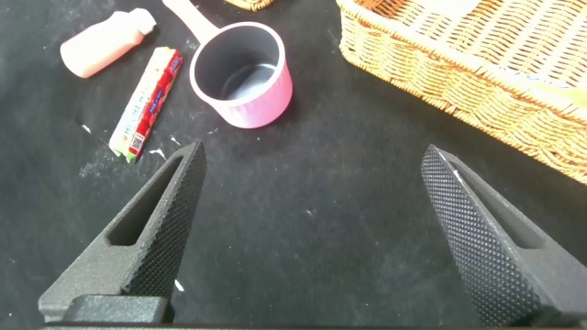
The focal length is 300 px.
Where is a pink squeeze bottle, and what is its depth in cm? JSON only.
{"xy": [93, 49], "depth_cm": 35.2}
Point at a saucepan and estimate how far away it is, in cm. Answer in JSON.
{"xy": [239, 71], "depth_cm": 31.7}
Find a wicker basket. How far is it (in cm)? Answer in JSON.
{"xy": [449, 58], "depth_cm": 20.5}
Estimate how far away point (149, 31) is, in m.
0.367
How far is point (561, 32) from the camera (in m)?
0.260
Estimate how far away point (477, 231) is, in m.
0.085
